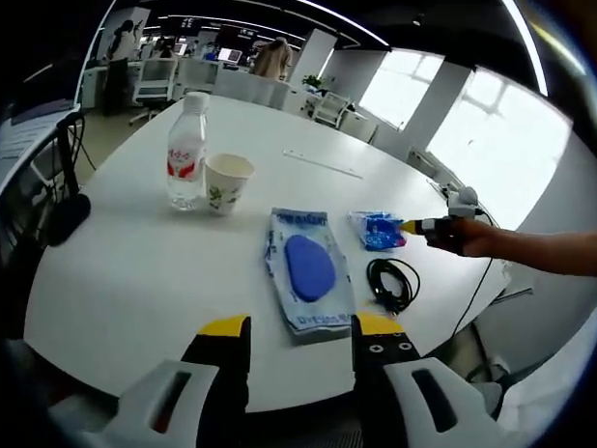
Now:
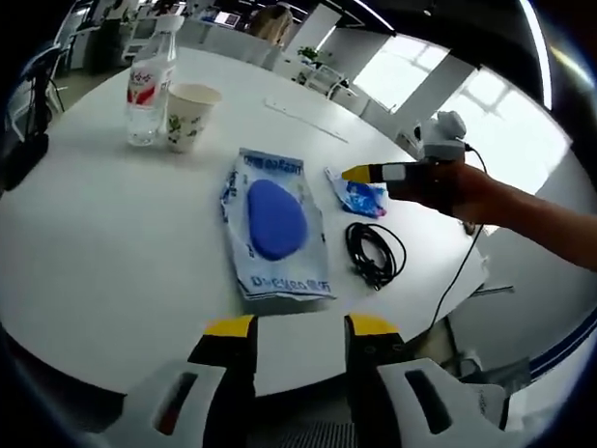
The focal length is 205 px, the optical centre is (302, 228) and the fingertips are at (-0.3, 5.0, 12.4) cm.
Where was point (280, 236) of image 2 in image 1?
[315, 281]
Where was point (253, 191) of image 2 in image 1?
[289, 246]
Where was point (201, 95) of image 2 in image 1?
[235, 166]
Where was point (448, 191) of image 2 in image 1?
[460, 238]
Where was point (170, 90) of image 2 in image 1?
[207, 163]
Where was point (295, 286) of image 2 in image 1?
[330, 320]
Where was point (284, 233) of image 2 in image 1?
[317, 279]
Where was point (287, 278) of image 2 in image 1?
[323, 315]
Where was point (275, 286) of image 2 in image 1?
[316, 322]
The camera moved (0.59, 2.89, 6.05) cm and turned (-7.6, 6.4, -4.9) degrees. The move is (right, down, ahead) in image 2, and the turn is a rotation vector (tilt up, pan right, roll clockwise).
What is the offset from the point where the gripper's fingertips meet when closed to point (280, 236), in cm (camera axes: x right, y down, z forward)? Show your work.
Match in image 1: (315, 281)
Lens distortion: too large to triangulate
Depth ≈ 22.3 cm
Right of the camera = (x - centre x) × depth / focal length = (280 - 302) × 22.3 / 205 = -2.4 cm
Down from the camera = (y - centre y) × depth / focal length = (236 - 228) × 22.3 / 205 = 0.9 cm
From the fingertips = (right, down, depth) - fingertips = (-2.4, 0.9, 22.3) - (-0.3, 5.0, 12.4) = (-2.1, -4.1, 9.9) cm
Between the fingers? no
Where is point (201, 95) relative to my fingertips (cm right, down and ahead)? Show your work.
Match in image 1: (235, 166)
Lens distortion: too large to triangulate
Depth ≈ 19.9 cm
Right of the camera ≈ -13.0 cm
Down from the camera ≈ -17.2 cm
From the fingertips = (right, down, depth) - fingertips = (-13.0, -17.2, 19.9) - (-0.3, 5.0, 12.4) = (-12.7, -22.2, 7.5) cm
Between the fingers? no
